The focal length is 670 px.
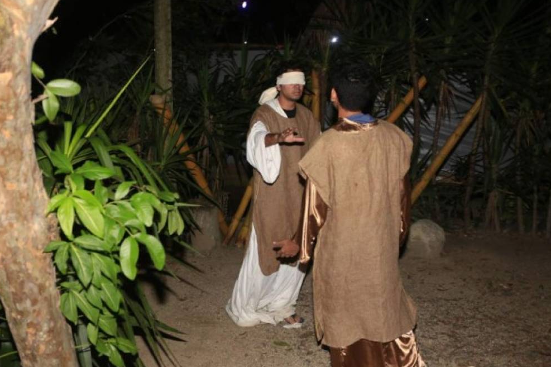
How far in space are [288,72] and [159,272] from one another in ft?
6.24

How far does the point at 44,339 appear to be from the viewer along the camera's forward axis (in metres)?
2.41

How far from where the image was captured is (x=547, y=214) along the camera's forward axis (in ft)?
24.3

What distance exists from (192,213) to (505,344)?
3172 mm

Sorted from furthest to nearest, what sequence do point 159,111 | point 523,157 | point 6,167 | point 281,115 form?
point 523,157, point 159,111, point 281,115, point 6,167

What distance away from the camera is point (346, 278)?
3.49 m

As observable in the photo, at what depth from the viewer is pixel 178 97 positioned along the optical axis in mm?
6805

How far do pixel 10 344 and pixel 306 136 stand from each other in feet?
7.96

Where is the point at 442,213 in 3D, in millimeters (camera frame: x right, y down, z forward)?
(1969, 349, 7892)

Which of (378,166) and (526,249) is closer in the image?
(378,166)

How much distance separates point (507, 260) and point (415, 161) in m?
1.46

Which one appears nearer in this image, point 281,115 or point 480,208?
point 281,115

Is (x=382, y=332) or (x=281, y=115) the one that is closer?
(x=382, y=332)

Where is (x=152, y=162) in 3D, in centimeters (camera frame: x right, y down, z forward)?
(-84, -14, 457)

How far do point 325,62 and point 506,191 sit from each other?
102 inches

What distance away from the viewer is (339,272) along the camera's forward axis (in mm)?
3498

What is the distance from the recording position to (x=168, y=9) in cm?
623

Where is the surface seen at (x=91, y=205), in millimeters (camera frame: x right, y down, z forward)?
(-568, 67, 2064)

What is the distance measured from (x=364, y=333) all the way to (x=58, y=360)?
65.1 inches

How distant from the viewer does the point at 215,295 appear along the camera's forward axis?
5.62 m

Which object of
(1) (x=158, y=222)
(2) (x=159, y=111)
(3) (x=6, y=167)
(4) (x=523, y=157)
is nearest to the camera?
(3) (x=6, y=167)

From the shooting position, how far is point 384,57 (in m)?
6.95

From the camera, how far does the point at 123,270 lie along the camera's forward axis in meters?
2.02
